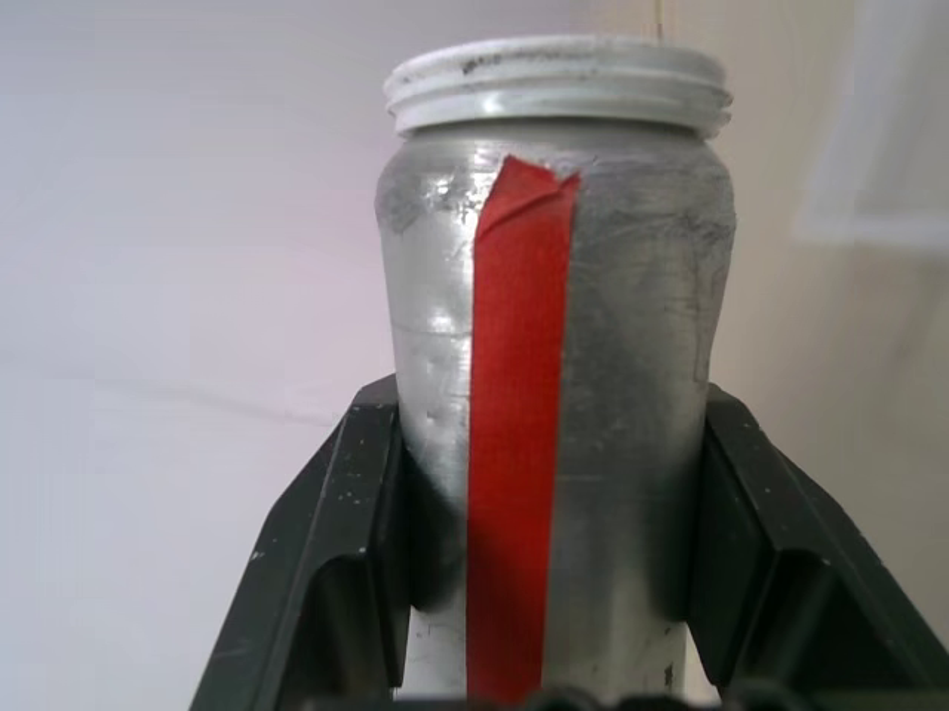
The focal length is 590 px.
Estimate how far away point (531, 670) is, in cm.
7.1
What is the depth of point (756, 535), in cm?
6.2
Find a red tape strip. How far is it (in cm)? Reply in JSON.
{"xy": [522, 237], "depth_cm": 5.8}
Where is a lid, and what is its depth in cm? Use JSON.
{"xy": [571, 74], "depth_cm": 5.7}
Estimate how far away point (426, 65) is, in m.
0.06
